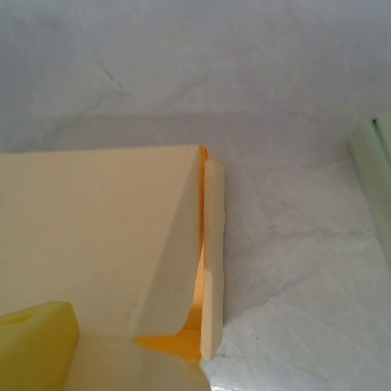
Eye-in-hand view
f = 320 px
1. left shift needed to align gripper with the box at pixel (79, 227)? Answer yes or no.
Yes.
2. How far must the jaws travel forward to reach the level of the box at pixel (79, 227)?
0.050 m.
